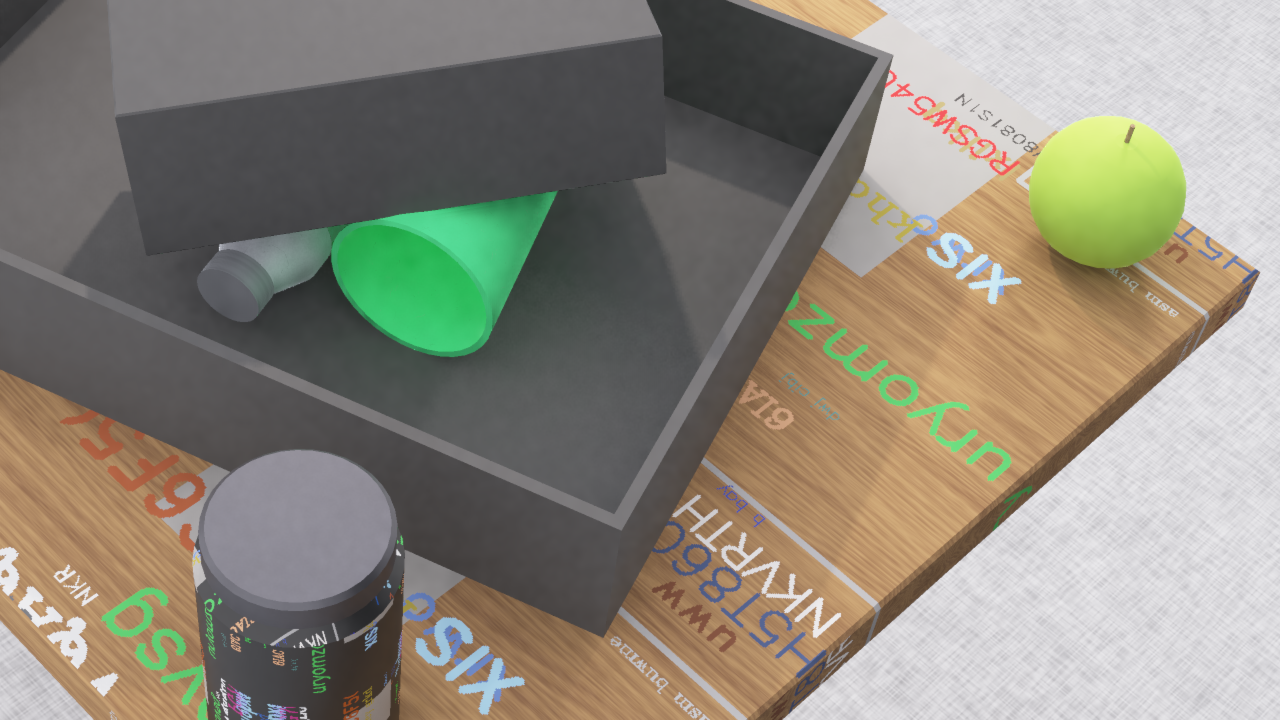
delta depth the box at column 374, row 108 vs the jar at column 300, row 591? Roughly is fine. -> Close to 0.15m.
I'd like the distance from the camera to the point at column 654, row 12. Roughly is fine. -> Maybe 1.02m.
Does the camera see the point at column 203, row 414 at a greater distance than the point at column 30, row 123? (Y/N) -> N
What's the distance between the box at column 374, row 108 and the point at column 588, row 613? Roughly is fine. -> My estimate is 0.22m.
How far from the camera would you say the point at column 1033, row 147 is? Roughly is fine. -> That's 1.07m.
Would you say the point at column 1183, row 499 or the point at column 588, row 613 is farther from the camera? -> The point at column 1183, row 499.
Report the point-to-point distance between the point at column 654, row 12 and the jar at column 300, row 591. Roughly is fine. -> I'd say 0.41m.
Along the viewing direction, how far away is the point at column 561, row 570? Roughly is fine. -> Roughly 0.84m.
